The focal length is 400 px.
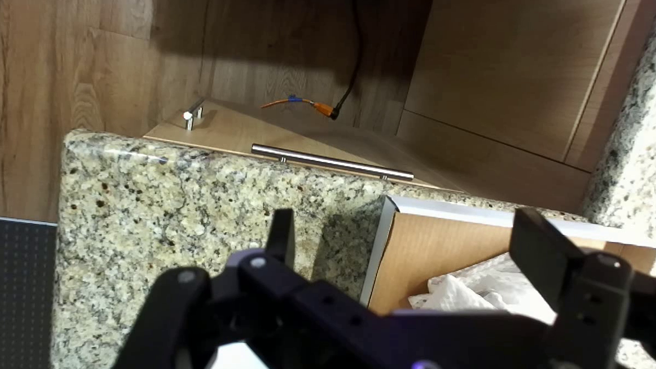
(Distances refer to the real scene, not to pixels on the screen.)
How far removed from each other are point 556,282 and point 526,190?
21.16 inches

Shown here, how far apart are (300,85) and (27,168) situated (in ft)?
2.586

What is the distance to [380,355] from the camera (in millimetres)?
73

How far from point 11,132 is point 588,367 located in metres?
1.357

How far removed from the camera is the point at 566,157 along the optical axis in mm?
555

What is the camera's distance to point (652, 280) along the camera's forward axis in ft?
0.382

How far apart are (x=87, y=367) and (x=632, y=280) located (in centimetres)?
46.9

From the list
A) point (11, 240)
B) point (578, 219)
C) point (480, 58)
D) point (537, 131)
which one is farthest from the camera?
point (11, 240)

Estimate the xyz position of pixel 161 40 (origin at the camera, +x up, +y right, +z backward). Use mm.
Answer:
(391, -451, -1093)

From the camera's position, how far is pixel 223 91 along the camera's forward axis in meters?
1.159

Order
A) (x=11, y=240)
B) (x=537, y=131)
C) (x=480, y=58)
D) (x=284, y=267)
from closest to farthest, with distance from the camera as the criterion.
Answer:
1. (x=284, y=267)
2. (x=537, y=131)
3. (x=480, y=58)
4. (x=11, y=240)

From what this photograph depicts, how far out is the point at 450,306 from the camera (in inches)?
15.19

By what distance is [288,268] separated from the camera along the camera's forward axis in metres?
0.113

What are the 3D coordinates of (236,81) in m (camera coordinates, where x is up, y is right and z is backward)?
(0.295, -0.263, -1.160)

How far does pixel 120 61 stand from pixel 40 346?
86.2cm

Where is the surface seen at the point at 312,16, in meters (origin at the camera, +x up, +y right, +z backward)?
(0.481, -0.044, -1.152)

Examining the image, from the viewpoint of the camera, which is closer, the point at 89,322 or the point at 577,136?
the point at 89,322

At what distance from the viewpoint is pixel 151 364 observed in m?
0.079

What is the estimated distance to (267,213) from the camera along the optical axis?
40.0cm

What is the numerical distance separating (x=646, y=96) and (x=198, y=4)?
102.7 centimetres

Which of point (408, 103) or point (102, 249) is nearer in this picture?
point (102, 249)

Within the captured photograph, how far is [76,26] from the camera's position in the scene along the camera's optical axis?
104.4 cm
